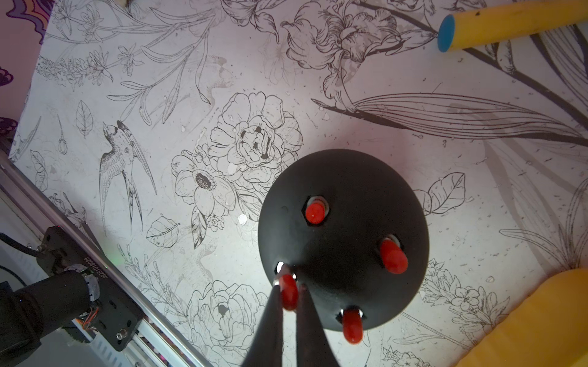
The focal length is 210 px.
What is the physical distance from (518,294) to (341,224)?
20.8cm

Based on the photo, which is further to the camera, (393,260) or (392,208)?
(392,208)

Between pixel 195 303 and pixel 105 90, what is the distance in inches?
11.60

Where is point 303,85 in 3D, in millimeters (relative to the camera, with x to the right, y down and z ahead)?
(15, -92, 217)

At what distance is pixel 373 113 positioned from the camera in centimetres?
20.3

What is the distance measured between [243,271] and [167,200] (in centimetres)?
13.1

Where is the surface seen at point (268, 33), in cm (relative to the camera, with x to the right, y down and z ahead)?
(-2.1, -14.6, 22.1)

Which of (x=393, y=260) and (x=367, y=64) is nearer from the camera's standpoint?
(x=393, y=260)

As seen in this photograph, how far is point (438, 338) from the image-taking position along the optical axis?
0.203 metres

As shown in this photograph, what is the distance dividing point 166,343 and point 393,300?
0.327 m

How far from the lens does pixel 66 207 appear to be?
1.044ft

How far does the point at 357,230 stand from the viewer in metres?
0.104

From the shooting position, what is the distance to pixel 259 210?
0.785ft

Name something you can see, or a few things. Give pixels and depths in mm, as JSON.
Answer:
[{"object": "black dome", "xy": [346, 178], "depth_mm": 117}]

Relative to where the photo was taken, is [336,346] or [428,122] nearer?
[428,122]

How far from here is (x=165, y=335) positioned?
0.288 m

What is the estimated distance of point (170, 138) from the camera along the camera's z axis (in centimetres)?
26.1

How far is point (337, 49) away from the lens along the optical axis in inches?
8.11
